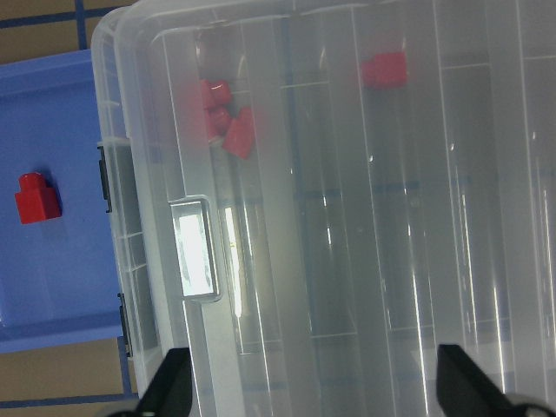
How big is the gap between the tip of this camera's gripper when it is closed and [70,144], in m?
0.44

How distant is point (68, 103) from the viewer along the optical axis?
0.48 m

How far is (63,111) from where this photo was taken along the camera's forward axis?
1.580ft

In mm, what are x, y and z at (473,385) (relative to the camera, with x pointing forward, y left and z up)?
(116, -56, -51)

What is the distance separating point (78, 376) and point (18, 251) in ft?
0.57

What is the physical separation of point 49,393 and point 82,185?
271 mm

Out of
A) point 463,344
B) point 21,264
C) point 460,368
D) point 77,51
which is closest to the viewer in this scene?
point 460,368

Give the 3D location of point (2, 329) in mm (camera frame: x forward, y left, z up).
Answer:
(501, 347, -149)

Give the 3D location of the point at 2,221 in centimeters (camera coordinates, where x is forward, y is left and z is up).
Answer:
(49.6, 34.4, -1.5)

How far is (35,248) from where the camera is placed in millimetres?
497

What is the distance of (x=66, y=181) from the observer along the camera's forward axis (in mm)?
490

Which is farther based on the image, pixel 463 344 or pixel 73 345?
pixel 73 345

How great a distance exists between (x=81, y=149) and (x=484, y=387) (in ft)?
1.61

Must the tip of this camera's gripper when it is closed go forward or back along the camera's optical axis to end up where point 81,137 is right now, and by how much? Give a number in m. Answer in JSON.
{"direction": "forward", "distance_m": 0.324}

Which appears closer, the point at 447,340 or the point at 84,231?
the point at 447,340

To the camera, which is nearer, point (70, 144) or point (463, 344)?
point (463, 344)

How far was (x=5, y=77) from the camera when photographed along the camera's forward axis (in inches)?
17.87

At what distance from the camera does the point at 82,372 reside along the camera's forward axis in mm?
508

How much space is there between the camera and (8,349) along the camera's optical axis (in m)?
0.48

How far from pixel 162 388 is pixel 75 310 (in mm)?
449

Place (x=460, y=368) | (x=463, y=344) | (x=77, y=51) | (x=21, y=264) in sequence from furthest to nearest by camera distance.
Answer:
1. (x=21, y=264)
2. (x=77, y=51)
3. (x=463, y=344)
4. (x=460, y=368)

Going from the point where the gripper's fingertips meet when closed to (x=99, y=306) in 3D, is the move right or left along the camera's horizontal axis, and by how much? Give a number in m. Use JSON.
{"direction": "left", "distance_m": 0.237}

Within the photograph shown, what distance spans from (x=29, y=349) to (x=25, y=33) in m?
0.38

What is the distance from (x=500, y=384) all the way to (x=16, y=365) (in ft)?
1.79

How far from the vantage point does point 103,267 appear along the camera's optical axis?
0.50 m

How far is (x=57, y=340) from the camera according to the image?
48.1 cm

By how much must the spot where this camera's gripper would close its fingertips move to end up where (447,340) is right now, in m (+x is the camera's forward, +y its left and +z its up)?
(0.124, -0.106, -0.034)
